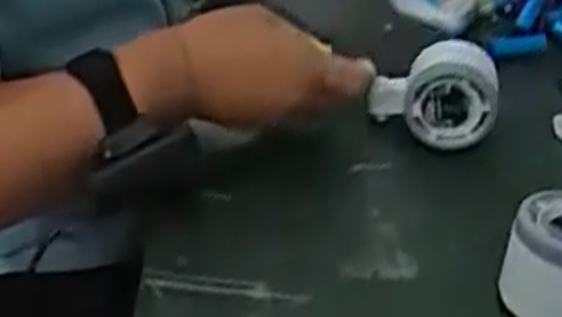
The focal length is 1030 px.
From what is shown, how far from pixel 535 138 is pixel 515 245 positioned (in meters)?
0.259

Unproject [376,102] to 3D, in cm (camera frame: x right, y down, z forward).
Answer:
(7.2, -4.3, 78.0)

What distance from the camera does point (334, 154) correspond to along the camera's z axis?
0.762 m

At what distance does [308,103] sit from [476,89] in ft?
0.404

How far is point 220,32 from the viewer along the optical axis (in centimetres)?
70.1

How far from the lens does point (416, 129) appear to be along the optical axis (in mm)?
753

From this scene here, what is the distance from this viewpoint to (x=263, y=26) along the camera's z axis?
71.6 centimetres

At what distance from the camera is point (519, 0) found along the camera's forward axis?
108.3 cm

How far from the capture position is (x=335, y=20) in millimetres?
1338

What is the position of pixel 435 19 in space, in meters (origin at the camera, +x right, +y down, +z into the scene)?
(0.125, -0.113, 0.844)

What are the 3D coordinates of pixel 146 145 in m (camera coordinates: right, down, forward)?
(-0.082, -0.008, 0.620)

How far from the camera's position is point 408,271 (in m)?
0.603

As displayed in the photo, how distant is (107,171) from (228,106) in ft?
0.561

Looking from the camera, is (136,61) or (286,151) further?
(286,151)

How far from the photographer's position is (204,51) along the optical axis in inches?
27.54

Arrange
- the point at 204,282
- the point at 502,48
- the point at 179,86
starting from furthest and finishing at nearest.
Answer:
the point at 502,48
the point at 179,86
the point at 204,282

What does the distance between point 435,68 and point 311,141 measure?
10.4 centimetres

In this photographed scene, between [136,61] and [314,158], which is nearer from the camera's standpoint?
[136,61]

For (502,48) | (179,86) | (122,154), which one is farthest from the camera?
(502,48)

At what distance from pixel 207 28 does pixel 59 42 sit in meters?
0.116

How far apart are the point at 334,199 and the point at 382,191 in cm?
3.8

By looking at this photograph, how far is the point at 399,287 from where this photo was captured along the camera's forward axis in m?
0.590
